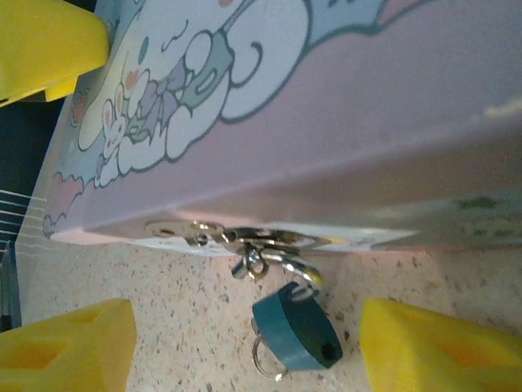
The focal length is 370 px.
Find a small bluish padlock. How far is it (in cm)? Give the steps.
Position in the image: (297, 332)
Endpoints: (270, 349), (325, 314)
Apparent size = sqrt((325 - 270)**2 + (349 - 314)**2) = 65 px
Real size ~ 1.9 cm
Depth = focal length * real size / apparent size = 370 * 1.9 / 65 = 10.8 cm
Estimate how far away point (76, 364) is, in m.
0.07
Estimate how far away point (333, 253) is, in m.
0.12
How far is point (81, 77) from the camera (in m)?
0.15
